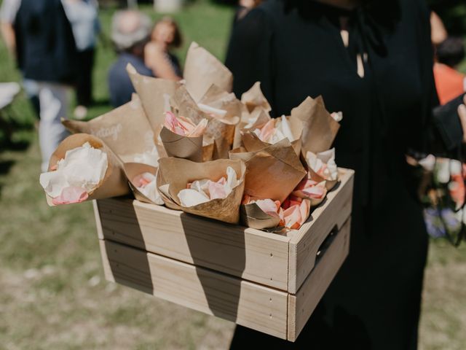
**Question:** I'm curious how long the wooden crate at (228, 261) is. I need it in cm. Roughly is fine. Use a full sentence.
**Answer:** The estimated length of the wooden crate at (228, 261) is 36cm.

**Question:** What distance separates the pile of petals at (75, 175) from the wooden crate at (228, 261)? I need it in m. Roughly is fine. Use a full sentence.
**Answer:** From the pile of petals at (75, 175) to the wooden crate at (228, 261) it is 0.26m.

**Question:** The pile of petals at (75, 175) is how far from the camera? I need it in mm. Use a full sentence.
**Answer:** In this image, the depth of the pile of petals at (75, 175) is roughly 1106mm.

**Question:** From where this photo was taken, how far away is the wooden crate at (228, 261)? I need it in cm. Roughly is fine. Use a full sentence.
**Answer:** The z-distance from the camera to the wooden crate at (228, 261) is 117cm.

